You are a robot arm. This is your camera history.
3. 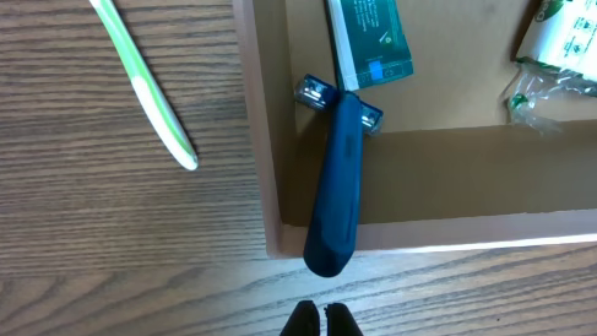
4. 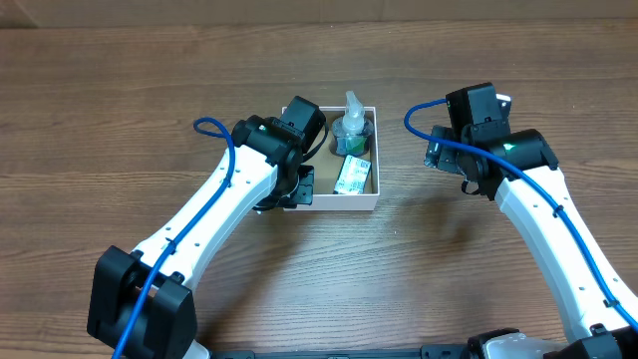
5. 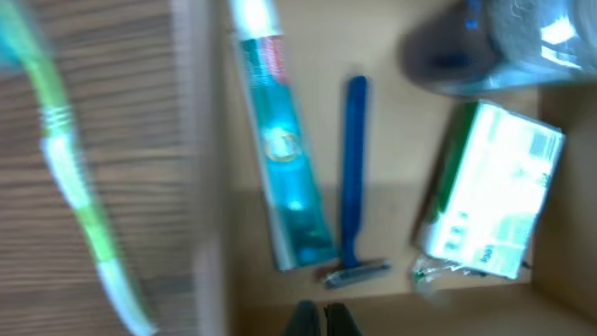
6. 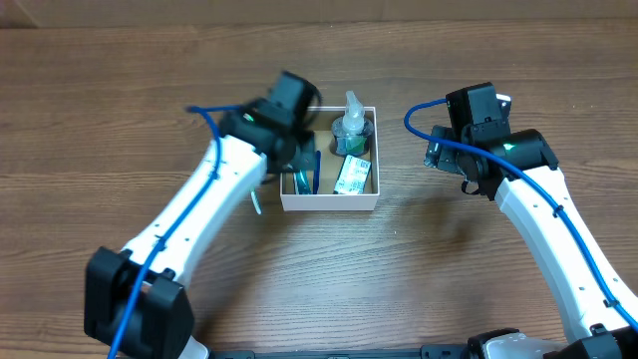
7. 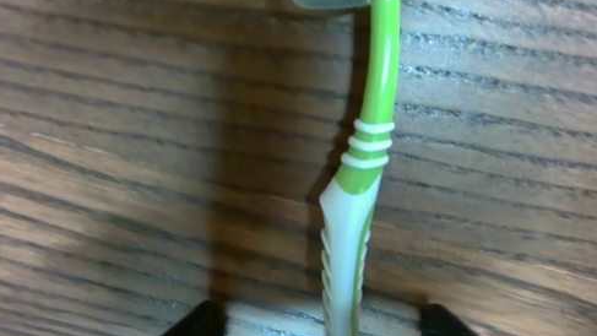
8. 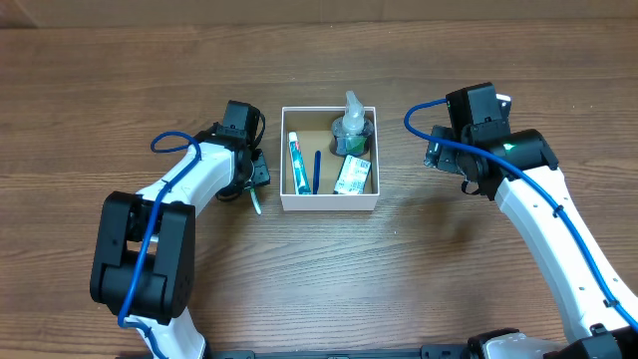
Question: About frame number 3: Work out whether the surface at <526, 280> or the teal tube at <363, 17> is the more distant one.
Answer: the surface at <526, 280>

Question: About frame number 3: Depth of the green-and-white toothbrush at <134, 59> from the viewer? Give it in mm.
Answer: 185 mm

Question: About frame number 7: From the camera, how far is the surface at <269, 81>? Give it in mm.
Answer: 85 mm

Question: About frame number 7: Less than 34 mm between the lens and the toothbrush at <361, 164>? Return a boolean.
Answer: false

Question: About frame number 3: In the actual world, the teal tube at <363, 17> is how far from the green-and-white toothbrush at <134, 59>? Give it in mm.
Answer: 104 mm

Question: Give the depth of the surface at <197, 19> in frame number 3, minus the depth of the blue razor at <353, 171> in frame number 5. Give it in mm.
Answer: -43 mm

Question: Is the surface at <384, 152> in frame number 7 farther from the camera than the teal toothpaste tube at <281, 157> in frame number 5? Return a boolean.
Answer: false

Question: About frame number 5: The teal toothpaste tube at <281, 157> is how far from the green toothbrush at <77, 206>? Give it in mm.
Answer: 111 mm

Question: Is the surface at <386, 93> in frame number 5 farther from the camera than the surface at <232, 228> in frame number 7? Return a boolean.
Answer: true

